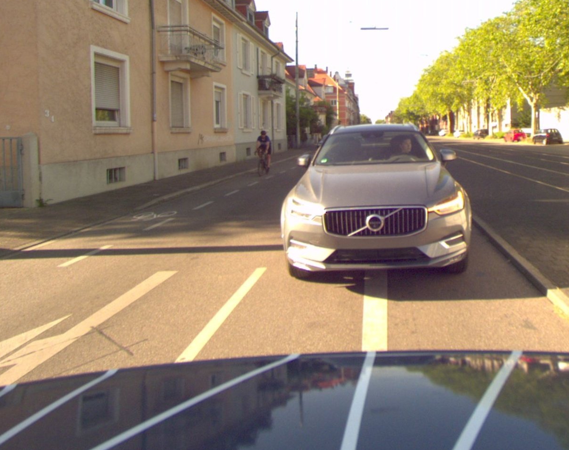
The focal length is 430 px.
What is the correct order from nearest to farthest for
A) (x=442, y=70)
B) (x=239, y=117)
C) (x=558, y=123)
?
(x=239, y=117) → (x=558, y=123) → (x=442, y=70)

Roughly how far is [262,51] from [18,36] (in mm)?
19052

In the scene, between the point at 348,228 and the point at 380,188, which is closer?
the point at 348,228

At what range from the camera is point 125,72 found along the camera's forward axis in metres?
13.1

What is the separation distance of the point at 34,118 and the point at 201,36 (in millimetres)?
6887

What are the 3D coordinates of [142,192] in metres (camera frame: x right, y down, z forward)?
(-3.84, -1.02, 13.32)

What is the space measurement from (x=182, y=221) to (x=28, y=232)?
252 cm

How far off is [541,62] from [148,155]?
31261mm

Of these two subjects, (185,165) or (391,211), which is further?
(185,165)

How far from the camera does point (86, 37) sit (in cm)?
1146

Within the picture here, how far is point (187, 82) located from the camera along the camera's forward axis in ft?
55.9

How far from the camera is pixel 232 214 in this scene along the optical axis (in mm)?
9688

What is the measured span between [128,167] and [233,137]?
933 centimetres

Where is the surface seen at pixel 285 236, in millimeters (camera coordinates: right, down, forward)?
(49, 93, 4279)

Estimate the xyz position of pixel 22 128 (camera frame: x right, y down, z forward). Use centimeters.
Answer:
(-548, -217, 1037)

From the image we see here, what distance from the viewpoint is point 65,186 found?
1123 centimetres

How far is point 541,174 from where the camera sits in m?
12.4

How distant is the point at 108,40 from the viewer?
40.1 feet

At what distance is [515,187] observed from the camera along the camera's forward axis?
33.3ft

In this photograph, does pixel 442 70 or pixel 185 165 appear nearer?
pixel 185 165

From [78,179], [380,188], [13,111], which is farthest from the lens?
[78,179]

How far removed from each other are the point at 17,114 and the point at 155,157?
4866 millimetres

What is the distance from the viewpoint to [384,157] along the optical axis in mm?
7090
